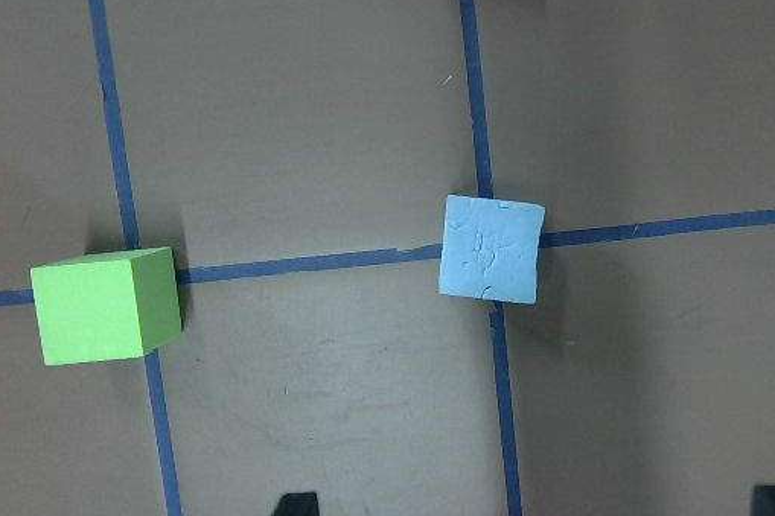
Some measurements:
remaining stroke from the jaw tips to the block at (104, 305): 25.8 centimetres
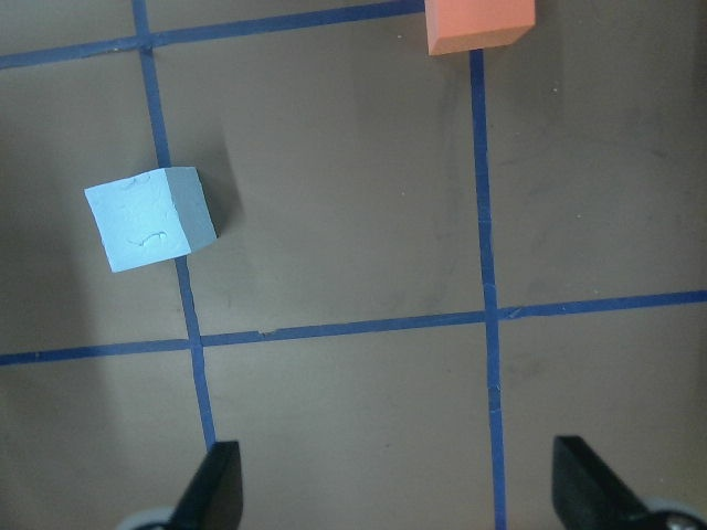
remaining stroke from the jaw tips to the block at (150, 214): 19.6 centimetres
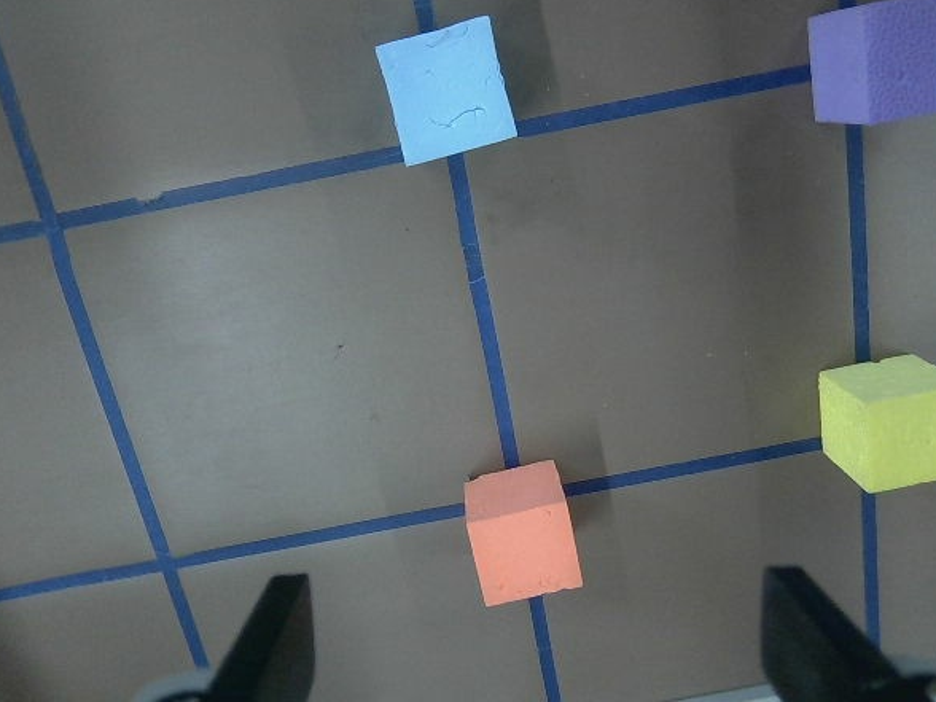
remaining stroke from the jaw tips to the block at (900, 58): 23.1 centimetres
